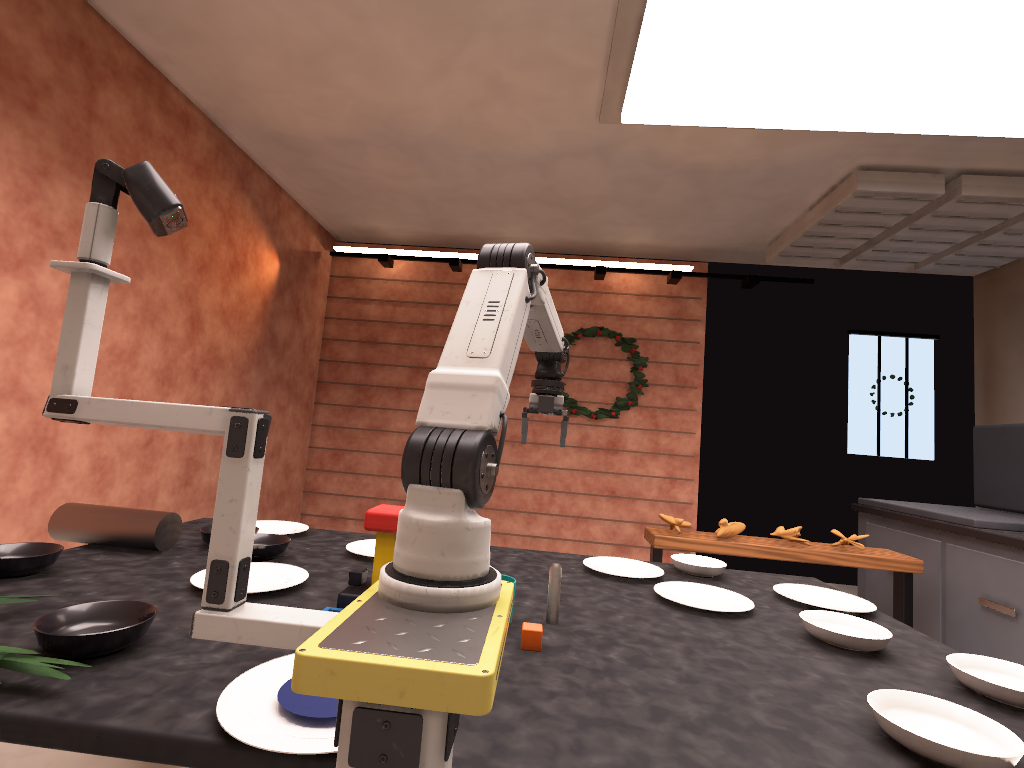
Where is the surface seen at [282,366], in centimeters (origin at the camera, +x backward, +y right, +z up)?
(-460.8, -206.3, 15.7)

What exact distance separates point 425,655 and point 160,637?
31.24 inches

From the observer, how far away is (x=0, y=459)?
2.279 m

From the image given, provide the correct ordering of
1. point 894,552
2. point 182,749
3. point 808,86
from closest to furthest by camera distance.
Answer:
1. point 182,749
2. point 808,86
3. point 894,552

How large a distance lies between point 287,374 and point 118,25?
8.880ft

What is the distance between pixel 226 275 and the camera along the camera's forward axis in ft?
12.258

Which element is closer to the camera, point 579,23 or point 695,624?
point 695,624

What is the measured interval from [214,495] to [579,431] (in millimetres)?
3163

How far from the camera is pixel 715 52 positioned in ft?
7.831

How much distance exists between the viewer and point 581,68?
269.8 cm

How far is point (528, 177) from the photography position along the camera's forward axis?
387.1 cm

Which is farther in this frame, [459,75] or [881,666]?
[459,75]

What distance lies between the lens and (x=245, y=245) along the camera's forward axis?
154.92 inches

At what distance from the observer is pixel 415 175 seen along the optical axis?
3983 mm

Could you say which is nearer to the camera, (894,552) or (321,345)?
(894,552)

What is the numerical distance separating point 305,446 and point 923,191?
5424 mm

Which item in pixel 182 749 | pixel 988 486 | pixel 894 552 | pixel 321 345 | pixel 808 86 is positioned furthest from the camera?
pixel 321 345

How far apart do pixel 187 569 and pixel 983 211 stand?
487.8 centimetres

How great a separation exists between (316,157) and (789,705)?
4.189 meters

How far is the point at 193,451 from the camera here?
3525 millimetres

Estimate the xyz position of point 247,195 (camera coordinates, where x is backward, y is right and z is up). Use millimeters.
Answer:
(-3914, -2019, 1439)

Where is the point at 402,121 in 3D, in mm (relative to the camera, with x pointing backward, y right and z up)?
(-3295, -704, 1687)

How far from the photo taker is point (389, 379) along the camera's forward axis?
5.262m
